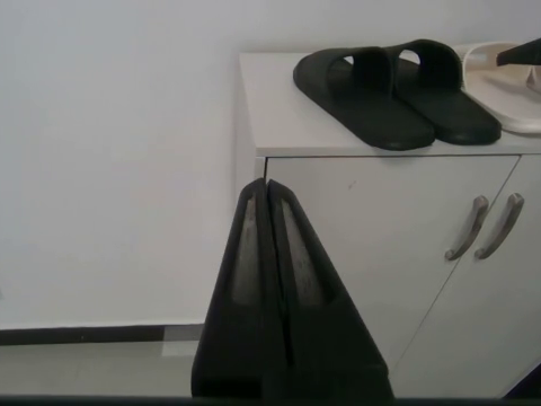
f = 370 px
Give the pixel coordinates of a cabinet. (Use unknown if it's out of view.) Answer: (372, 236)
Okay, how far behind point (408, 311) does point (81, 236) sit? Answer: Approximately 15.9 centimeters.
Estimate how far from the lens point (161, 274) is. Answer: Approximately 70.8 centimeters.
